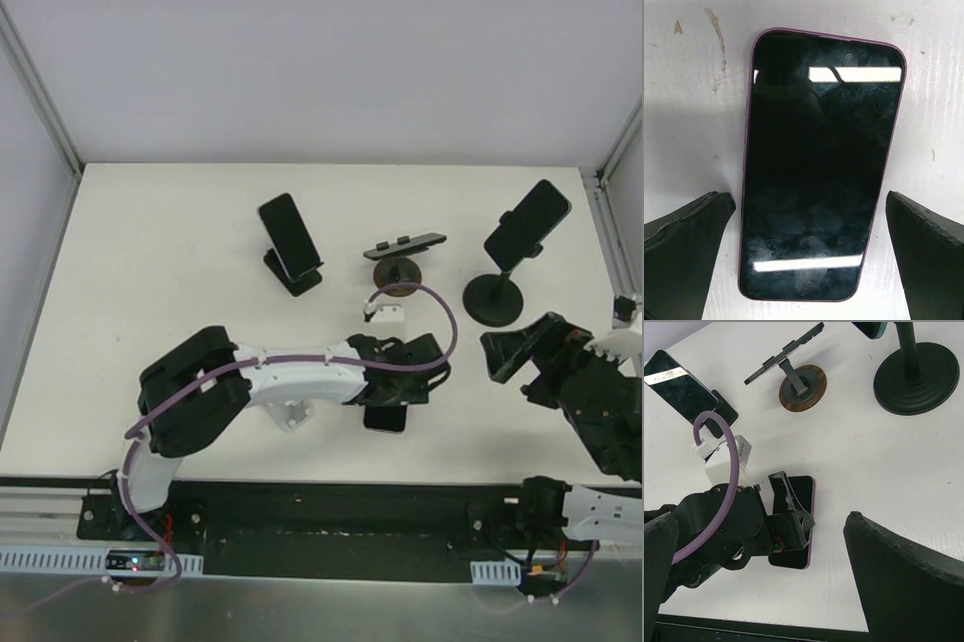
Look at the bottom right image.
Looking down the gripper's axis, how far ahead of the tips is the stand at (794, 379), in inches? 14.7 in
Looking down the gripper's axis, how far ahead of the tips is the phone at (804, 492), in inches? 8.0 in
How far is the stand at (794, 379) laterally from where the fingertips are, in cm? right 5.4 cm
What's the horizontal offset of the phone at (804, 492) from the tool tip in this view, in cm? right 6.5 cm
